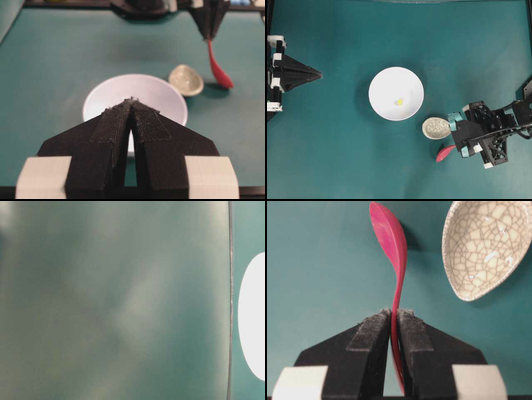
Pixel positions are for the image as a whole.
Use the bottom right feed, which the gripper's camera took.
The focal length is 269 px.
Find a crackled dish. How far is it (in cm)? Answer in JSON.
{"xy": [486, 246], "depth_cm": 21.1}
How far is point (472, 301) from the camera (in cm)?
22.9
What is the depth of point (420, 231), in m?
0.221
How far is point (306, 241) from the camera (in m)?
0.233
